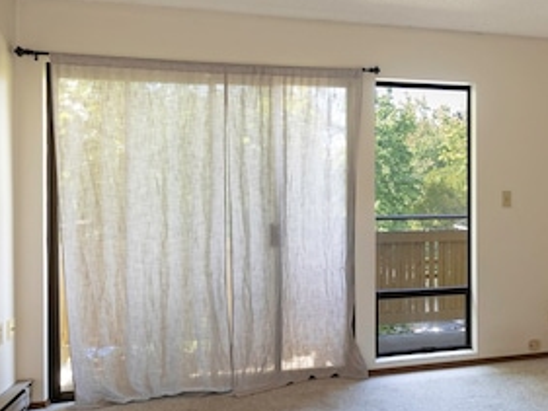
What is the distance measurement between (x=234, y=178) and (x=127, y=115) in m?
0.72

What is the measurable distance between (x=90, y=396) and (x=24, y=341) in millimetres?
500

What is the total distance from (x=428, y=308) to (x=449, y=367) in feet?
1.51

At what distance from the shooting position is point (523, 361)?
3.76 meters

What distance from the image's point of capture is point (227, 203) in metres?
3.64

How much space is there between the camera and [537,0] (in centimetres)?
295

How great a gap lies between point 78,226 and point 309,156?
4.65 ft

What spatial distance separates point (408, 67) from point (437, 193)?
979 mm

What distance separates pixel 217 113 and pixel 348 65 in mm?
917

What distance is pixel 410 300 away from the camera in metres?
4.01

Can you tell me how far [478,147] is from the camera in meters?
3.75

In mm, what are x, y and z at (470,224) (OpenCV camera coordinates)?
(1454, 149, 3840)

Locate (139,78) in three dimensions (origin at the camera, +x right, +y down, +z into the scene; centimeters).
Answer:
(-77, -78, 360)

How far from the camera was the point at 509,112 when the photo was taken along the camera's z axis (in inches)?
147

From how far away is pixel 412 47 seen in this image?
3.71 m

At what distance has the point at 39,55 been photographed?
3.62 m

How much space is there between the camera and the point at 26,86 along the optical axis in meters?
3.66

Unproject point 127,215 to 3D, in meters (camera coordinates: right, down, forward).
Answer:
(-0.83, 0.05, 3.63)
